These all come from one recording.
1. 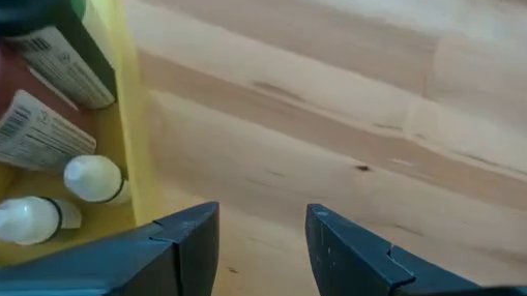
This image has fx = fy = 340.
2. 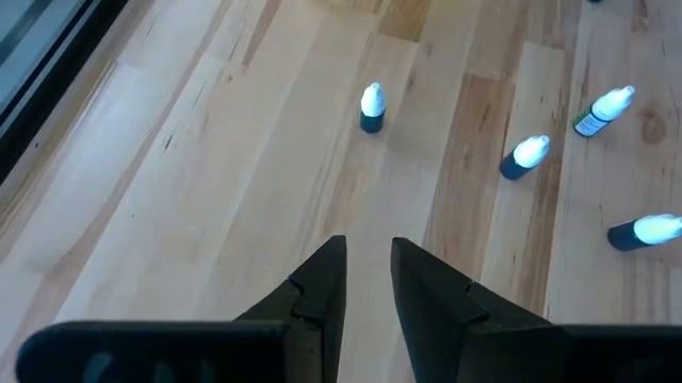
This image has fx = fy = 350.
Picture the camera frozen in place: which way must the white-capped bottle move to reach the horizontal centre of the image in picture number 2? left
